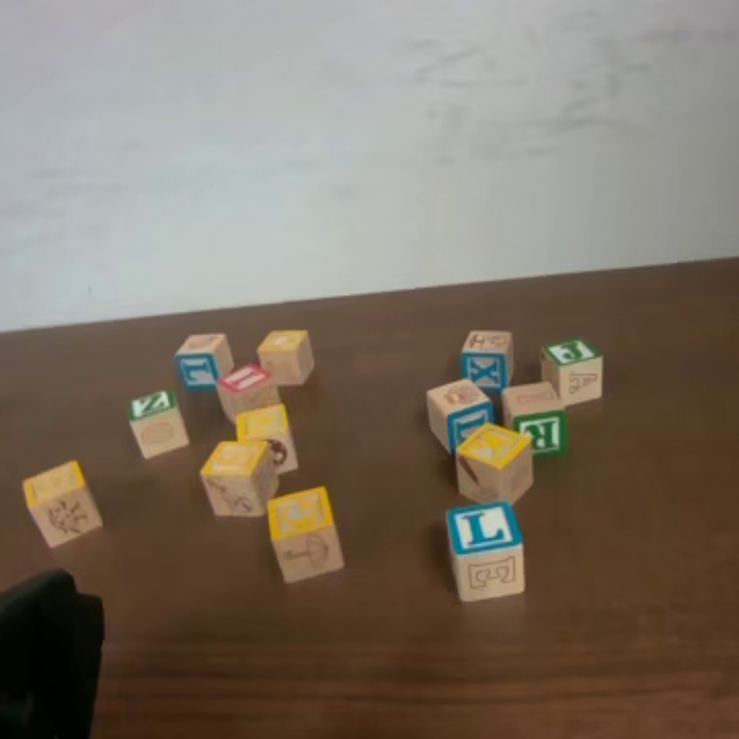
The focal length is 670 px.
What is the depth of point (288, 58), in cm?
55.0
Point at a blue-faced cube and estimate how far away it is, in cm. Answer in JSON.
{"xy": [202, 352], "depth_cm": 51.7}
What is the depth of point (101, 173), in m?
0.600
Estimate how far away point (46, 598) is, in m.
0.082
